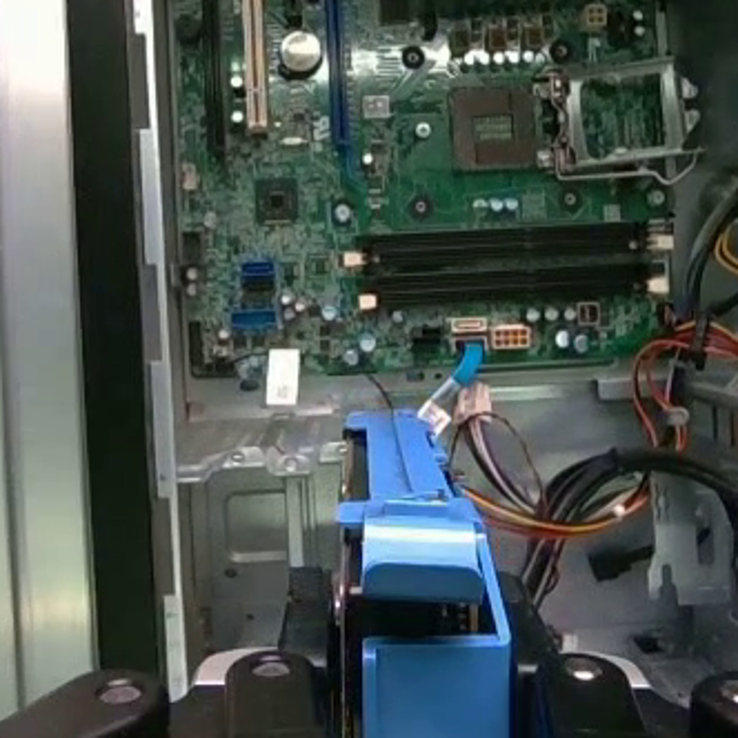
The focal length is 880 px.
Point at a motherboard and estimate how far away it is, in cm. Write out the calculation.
Pixel: (430, 103)
Endpoints: (176, 137), (684, 115)
Size in pixels = sqrt((684 - 176)^2 + (137 - 115)^2) = 508 px
True size ≈ 24.7 cm
Distance from the camera = focal length * true size / size in pixels = 880 * 24.7 / 508 = 42.8 cm
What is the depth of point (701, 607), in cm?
42.9
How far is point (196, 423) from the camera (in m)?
0.441
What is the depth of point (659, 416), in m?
0.432
